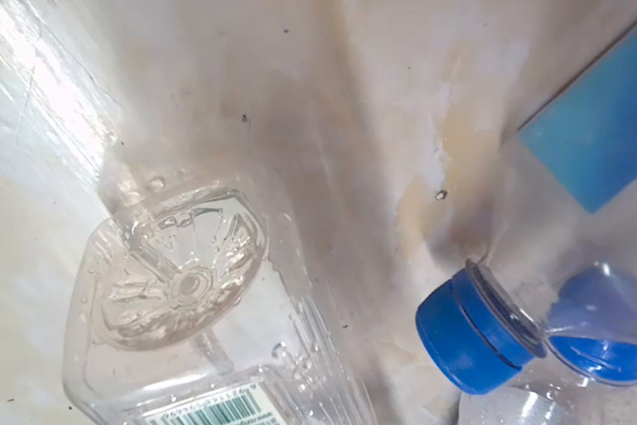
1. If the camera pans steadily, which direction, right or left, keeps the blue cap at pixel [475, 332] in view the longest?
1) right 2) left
1) right
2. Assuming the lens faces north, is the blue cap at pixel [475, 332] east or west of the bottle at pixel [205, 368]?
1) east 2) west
1) east
